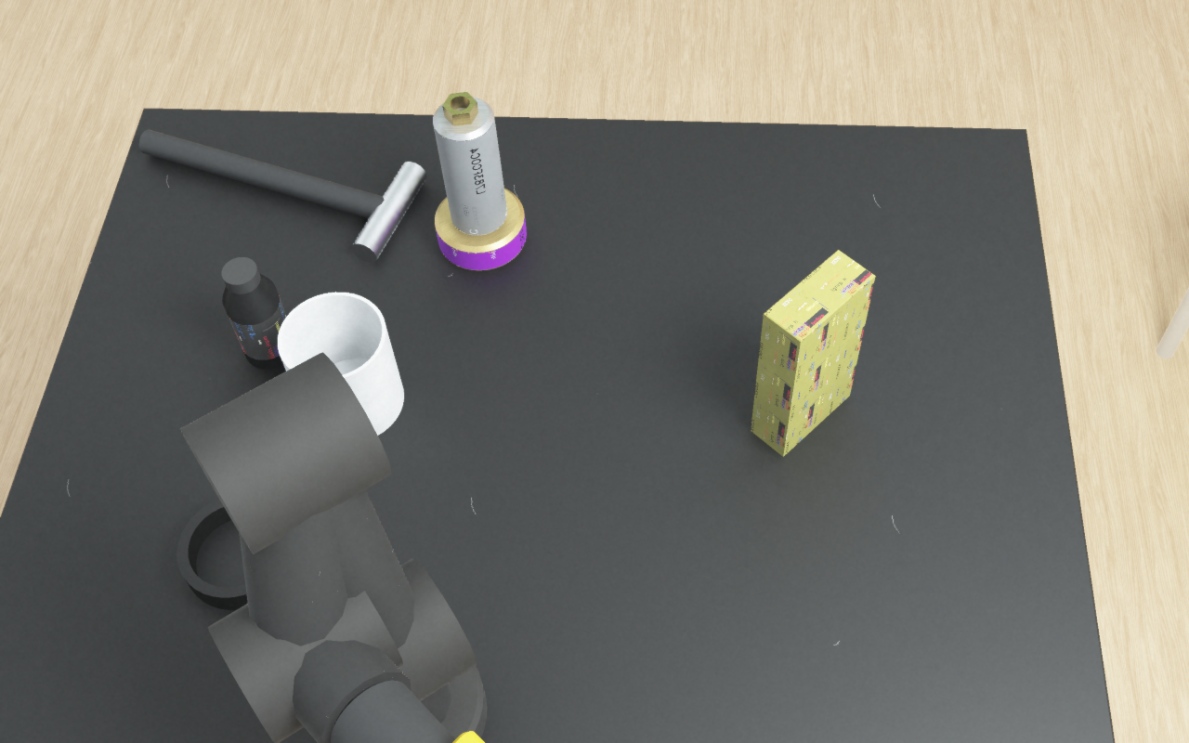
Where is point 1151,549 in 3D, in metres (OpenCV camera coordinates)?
(0.826, 0.264, 2.031)

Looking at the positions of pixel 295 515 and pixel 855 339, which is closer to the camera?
pixel 295 515

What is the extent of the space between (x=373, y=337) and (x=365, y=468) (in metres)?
0.407

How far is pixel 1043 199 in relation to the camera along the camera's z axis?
2.416m

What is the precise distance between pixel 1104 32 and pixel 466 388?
1917 mm

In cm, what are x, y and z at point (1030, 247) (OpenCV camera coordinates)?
(41.0, -11.7, 128.8)

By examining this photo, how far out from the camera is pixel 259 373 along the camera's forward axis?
1240 millimetres

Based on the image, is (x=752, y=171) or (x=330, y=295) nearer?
(x=330, y=295)

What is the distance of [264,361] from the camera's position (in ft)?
4.044

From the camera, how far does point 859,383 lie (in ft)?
3.971

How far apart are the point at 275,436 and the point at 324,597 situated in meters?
0.119

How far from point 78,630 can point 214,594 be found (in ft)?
0.387

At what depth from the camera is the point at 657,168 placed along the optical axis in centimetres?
136.1

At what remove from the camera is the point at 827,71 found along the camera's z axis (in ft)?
8.574

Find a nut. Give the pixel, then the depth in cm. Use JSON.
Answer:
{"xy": [458, 103], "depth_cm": 117.8}

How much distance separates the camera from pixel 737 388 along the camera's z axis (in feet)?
3.977

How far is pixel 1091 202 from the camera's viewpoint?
94.81 inches

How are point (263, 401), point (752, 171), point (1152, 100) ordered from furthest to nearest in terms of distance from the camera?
point (1152, 100) > point (752, 171) > point (263, 401)

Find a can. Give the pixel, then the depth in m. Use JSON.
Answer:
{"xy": [472, 171], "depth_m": 1.199}
